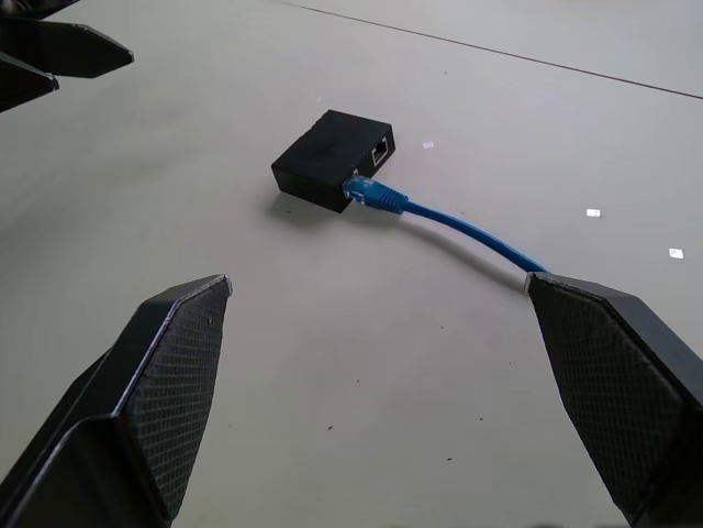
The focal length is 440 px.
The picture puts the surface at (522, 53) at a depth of 0.291m.
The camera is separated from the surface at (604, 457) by 0.072m.
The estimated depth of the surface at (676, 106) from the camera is 0.227m.
